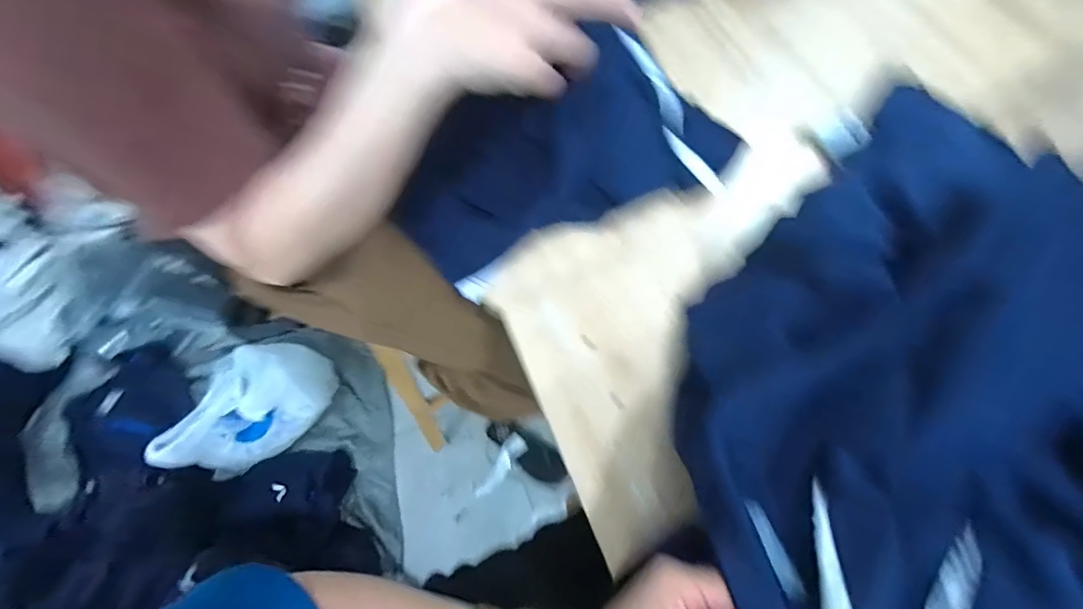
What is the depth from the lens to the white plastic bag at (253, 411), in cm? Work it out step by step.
Edges: (145, 461), (331, 362)
Actual span parallel to the image plane ~ 53.0 cm
Span in pixels = sqrt((331 - 145)**2 + (461 - 362)**2) = 211 px
Focal length ~ 490 px
Depth = focal length * actual span / span in pixels = 490 * 53.0 / 211 = 123.1 cm
